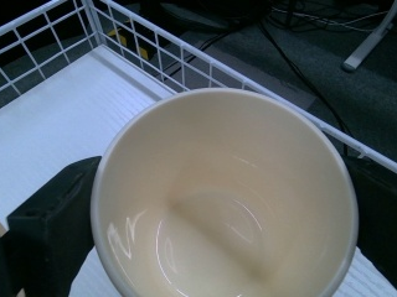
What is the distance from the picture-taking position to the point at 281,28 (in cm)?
163.2

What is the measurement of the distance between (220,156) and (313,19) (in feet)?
6.233

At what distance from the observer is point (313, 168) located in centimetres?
9.0

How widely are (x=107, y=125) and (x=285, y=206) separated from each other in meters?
0.150

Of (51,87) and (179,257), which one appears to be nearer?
(179,257)

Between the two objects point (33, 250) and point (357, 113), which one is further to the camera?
point (357, 113)

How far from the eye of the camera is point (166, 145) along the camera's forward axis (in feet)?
0.329

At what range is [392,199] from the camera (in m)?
0.068

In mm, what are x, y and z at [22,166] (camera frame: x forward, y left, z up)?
(186, 123, -13)

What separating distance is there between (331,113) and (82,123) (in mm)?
1321

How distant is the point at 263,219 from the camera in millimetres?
115

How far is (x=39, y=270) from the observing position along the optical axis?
0.192 feet

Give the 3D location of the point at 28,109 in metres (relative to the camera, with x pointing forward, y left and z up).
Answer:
(0.212, 0.137, 0.031)

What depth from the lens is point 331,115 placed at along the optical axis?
128.9 centimetres

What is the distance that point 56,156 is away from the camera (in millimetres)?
190

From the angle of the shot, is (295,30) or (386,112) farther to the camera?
(295,30)

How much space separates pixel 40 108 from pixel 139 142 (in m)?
0.165
